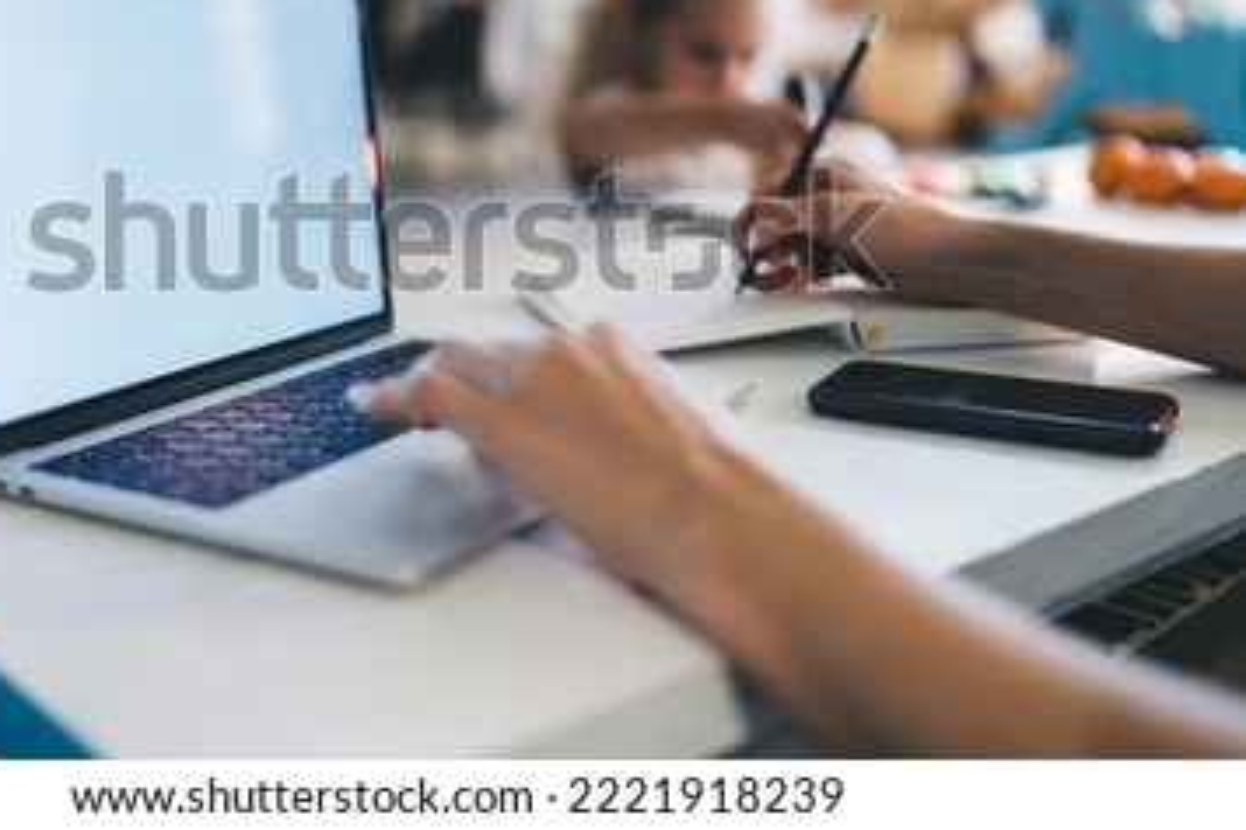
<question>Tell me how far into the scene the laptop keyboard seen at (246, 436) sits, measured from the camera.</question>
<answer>0.891 m</answer>
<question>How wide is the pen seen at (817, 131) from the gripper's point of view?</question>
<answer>0.008 m</answer>
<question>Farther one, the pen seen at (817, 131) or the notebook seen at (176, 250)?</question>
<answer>the pen</answer>
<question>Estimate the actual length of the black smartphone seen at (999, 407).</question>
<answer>0.158 m</answer>
